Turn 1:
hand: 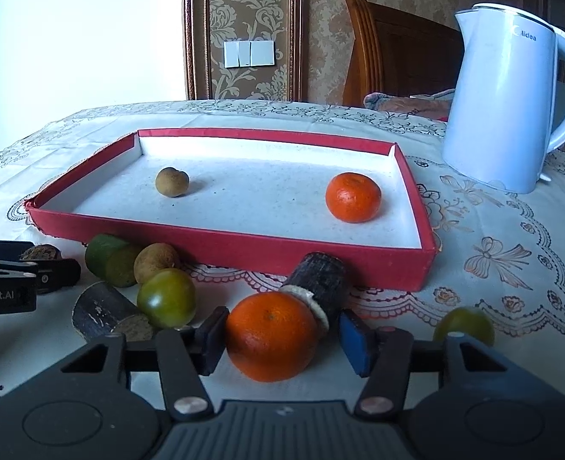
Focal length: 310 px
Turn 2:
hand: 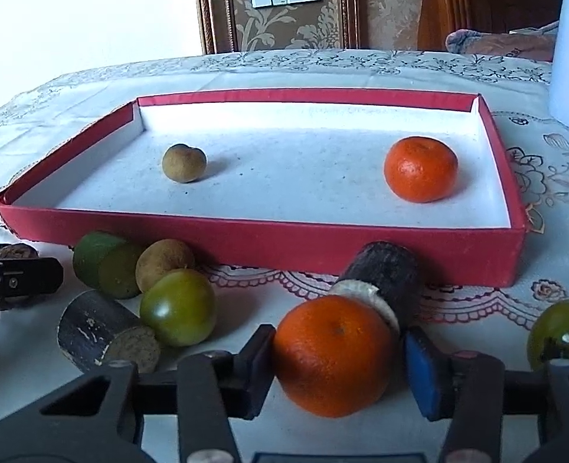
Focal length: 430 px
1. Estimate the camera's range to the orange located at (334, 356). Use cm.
11.7
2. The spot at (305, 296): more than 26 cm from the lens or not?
no
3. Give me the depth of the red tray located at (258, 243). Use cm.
20.6
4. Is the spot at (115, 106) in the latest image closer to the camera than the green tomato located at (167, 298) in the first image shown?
no
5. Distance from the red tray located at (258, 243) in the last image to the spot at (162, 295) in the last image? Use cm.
5.4
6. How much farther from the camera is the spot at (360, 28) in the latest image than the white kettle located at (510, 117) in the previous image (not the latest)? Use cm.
77.7
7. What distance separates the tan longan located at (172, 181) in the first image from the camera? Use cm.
26.8
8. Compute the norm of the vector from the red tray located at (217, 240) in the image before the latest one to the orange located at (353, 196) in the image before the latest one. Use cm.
10.7
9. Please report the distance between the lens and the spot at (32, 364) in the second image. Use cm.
17.8
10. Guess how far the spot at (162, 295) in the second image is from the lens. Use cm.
17.3
